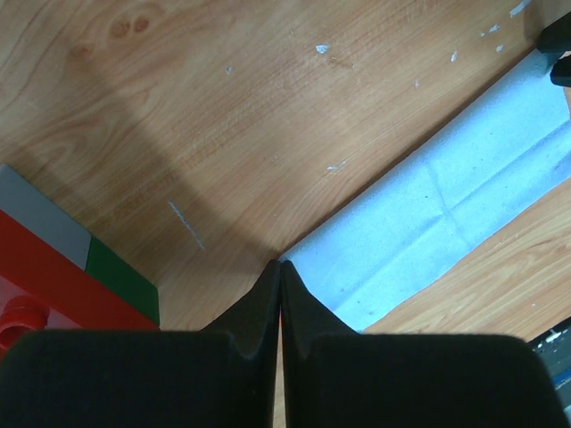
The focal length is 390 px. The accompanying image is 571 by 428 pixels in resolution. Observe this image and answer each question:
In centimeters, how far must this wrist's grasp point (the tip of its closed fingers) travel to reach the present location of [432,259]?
7.4

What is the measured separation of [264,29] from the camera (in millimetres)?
107

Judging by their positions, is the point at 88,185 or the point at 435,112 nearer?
the point at 88,185

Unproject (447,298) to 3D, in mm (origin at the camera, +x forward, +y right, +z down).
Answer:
(199, 83, 43)

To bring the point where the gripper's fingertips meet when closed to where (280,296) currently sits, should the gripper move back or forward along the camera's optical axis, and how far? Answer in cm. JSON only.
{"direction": "back", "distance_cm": 4.1}

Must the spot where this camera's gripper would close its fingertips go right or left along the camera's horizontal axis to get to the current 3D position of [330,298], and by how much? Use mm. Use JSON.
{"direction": "right", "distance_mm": 23}

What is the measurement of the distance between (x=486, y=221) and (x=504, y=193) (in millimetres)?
14

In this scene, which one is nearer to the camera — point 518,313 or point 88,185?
point 88,185

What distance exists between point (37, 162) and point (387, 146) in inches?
4.40

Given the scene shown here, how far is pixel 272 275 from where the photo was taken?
0.121 metres

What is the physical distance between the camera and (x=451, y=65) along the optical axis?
13.0 cm

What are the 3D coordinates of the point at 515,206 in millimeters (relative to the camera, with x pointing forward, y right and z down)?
(174, 103, -3)

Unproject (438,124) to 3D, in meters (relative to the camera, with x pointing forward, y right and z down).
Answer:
(0.142, 0.056, -0.033)

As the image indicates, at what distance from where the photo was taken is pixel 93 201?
11.7 centimetres

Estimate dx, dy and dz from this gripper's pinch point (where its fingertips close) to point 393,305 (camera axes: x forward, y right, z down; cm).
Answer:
(3.4, 5.4, 2.4)

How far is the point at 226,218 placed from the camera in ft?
0.440

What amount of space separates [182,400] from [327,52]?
0.109 metres

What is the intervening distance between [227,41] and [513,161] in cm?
12.5

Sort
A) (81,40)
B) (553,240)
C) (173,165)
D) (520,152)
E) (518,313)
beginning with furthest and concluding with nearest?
(518,313) → (553,240) → (520,152) → (173,165) → (81,40)

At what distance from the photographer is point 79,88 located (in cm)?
10.0

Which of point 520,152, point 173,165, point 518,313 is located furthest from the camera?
point 518,313

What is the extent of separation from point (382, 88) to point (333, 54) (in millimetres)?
21

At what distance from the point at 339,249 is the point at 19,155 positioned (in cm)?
11.2

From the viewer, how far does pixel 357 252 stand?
0.159 meters

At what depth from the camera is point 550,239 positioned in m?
0.200

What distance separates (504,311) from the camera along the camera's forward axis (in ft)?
0.730
